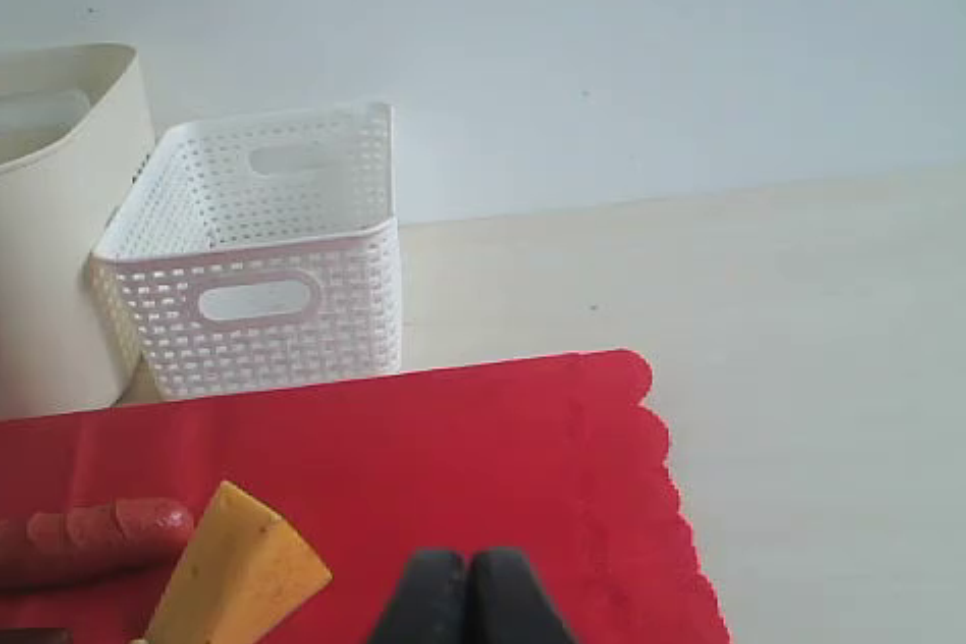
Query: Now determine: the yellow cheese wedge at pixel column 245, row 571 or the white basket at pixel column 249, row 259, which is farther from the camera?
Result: the white basket
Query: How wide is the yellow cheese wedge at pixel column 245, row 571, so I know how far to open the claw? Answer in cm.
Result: 4.2 cm
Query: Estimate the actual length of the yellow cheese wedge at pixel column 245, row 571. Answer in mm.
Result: 67 mm
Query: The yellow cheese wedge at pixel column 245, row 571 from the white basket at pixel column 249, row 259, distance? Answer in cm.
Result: 16.5 cm
